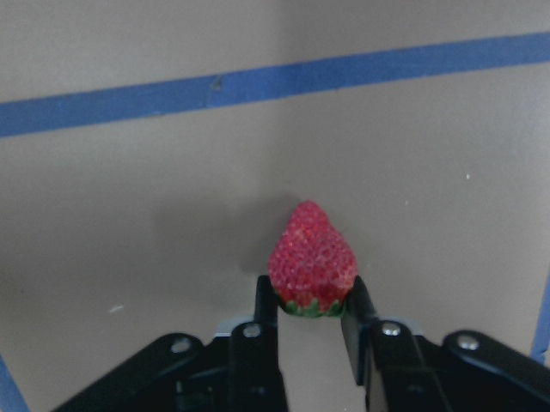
How far does the spot at (316, 59) lie from the point of view of this shot? Tell me briefly.
From the lens, the spot at (316, 59) is about 12.7 centimeters away.
Compute the depth of the spot at (21, 264) in camera coordinates. Tell me briefly.
From where the picture was taken, the spot at (21, 264) is about 13.7 centimeters away.
From the camera, how far is the spot at (252, 374)? Tell me briefly.
From the viewpoint of this photo, the spot at (252, 374) is 8.7 centimeters away.
Tell me how far into the scene the spot at (25, 51) sits, measured from the camera. Tell me briefly.
The camera is separated from the spot at (25, 51) by 11.3 centimeters.
How distant is the spot at (25, 51) from the spot at (21, 264)? Tell me briefly.
distance from the spot at (21, 264) to the spot at (25, 51) is roughly 7.1 centimeters
is the spot at (514, 251) further away than 11 centimeters from cam
(Y/N)
Y
the camera and the spot at (46, 291) more than 30 centimeters apart? (Y/N)
N
i need the depth for the spot at (235, 134)
Tell me briefly.
The spot at (235, 134) appears at a camera distance of 13.2 centimeters.
